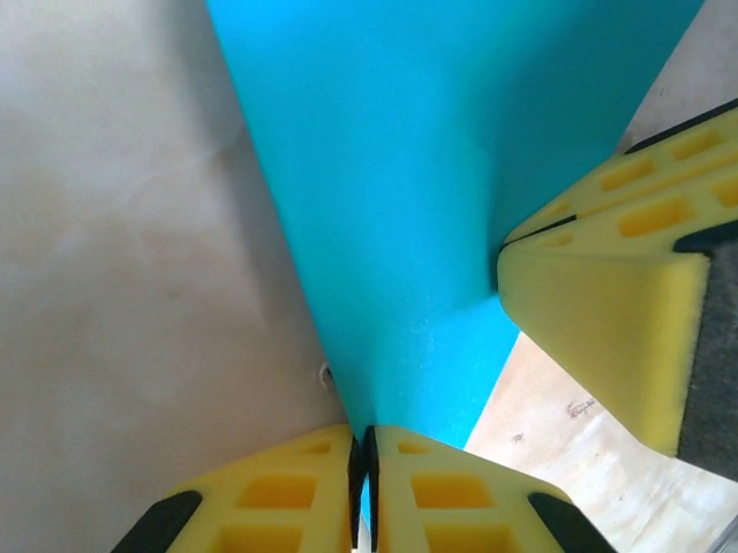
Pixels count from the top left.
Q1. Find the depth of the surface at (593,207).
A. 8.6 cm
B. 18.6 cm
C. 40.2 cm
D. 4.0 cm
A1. A.

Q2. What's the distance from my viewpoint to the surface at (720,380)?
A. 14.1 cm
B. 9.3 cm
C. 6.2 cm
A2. C.

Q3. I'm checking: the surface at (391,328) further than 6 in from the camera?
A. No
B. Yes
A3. A.

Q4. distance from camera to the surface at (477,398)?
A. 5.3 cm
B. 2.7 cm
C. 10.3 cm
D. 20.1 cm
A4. C.

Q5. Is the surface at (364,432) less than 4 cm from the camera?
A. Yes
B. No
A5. B.

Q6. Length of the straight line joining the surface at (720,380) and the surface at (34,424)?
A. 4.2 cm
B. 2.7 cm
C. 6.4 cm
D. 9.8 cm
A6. D.

